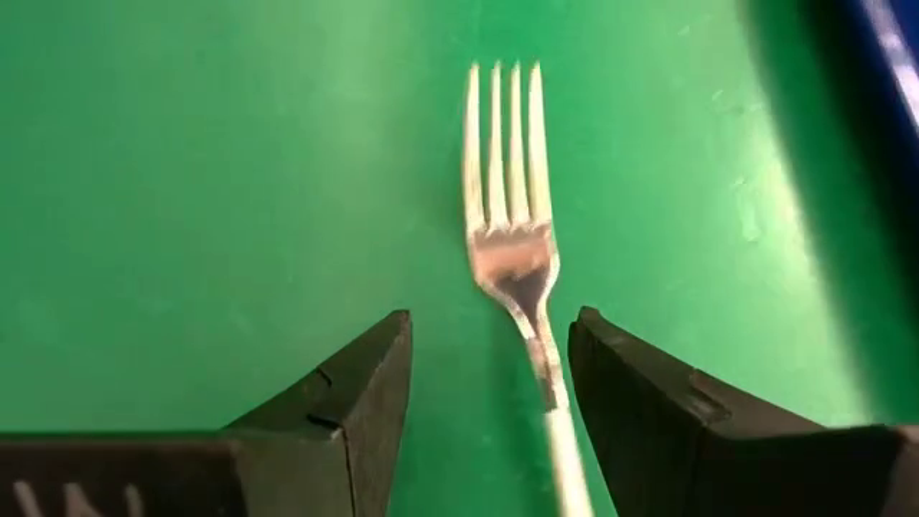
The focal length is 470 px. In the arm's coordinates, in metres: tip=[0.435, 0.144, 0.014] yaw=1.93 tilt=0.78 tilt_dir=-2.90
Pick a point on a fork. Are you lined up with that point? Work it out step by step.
Fork: pixel (513, 246)
Spot straight below the gripper: (492, 347)
Offset right in the picture ≈ 0.006 m
Offset up in the picture ≈ 0.029 m
Picture right, in the arm's axes = (cos(yaw), sin(yaw)) = (cos(1.93), sin(1.93)) = (-0.352, 0.936)
Picture up, in the arm's axes = (-sin(yaw), cos(yaw)) = (-0.936, -0.352)
Move = offset right * picture right + offset up * picture up = 0.006 * (-0.352, 0.936) + 0.029 * (-0.936, -0.352) = (-0.029, -0.005) m
Target = tip + move = (0.435, 0.144) + (-0.029, -0.005) = (0.406, 0.139) m
Distance to move = sqrt((-0.029)^2 + (-0.005)^2) = 0.029 m
Lined up (within 0.02 m)? 0.029 >= 0.02, so no
